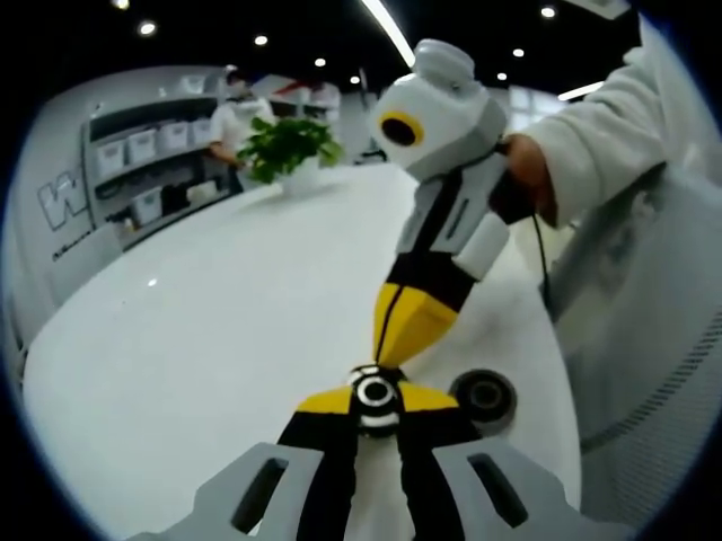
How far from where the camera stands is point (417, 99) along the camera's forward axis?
0.106 metres

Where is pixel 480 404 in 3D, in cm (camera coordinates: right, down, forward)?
(5.9, 6.8, 10.5)

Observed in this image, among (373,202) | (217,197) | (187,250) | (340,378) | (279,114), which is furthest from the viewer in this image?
(279,114)

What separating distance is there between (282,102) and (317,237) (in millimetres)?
3184

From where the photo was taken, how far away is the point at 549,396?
11.3 cm

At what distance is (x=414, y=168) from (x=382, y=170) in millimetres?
1197

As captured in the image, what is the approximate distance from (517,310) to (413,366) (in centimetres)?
11.8

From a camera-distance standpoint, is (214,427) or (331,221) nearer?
(214,427)

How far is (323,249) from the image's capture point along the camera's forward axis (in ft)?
1.120

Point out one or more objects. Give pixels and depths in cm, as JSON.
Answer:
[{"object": "potted plant", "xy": [289, 144], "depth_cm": 62.3}, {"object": "wheel", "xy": [483, 396], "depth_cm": 10.9}]

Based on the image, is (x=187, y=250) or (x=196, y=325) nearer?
(x=196, y=325)

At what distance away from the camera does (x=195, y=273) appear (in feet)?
1.038

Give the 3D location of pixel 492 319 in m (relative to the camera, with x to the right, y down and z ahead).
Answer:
(0.107, 0.038, 0.188)

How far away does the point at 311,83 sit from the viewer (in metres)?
3.280

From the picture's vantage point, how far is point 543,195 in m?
0.133

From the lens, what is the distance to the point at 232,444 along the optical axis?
104 millimetres

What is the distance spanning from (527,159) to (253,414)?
9.61 inches

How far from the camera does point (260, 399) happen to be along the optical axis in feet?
0.447
